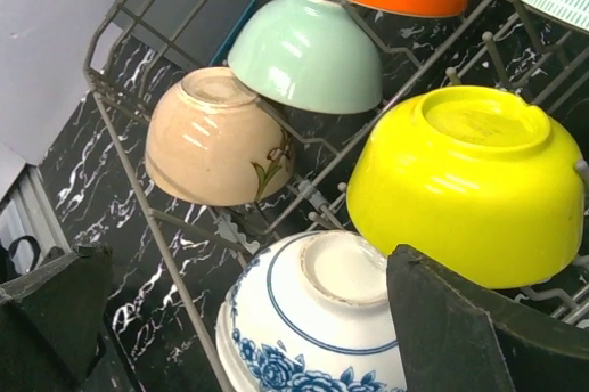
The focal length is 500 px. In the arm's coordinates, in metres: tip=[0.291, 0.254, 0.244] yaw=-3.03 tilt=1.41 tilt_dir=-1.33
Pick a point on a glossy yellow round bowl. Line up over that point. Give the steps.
Glossy yellow round bowl: pixel (466, 192)
Where the gripper would land: (473, 358)
Offset right in the image: about 0.049 m
Offset up in the image: about 0.040 m
Image right, in the arm's axes = (cos(yaw), sin(yaw)) = (cos(-3.03), sin(-3.03)) = (-0.994, -0.111)
Image up, in the arm's axes = (-sin(yaw), cos(yaw)) = (0.111, -0.994)
Move = offset right * image right + offset up * image up = 0.049 * (-0.994, -0.111) + 0.040 * (0.111, -0.994) = (-0.044, -0.045) m
Goal = tip + move = (0.291, 0.254) + (-0.044, -0.045) = (0.247, 0.209) m
Length of the move = sqrt((-0.044)^2 + (-0.045)^2) = 0.063 m
Lined up to begin with (within 0.02 m)? 0.063 >= 0.02, so no
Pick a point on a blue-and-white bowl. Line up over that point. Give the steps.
Blue-and-white bowl: pixel (304, 327)
Where the gripper would land: (473, 358)
Offset right in the image: about -0.029 m
Offset up in the image: about -0.003 m
Image right, in the arm's axes = (cos(yaw), sin(yaw)) = (cos(-3.03), sin(-3.03)) = (-0.994, -0.111)
Image up, in the arm's axes = (-sin(yaw), cos(yaw)) = (0.111, -0.994)
Move = offset right * image right + offset up * image up = -0.029 * (-0.994, -0.111) + (-0.003) * (0.111, -0.994) = (0.028, 0.006) m
Goal = tip + move = (0.291, 0.254) + (0.028, 0.006) = (0.319, 0.260) m
Length of the move = sqrt(0.028^2 + 0.006^2) = 0.029 m
Lined up to begin with (within 0.02 m)? 0.029 >= 0.02, so no
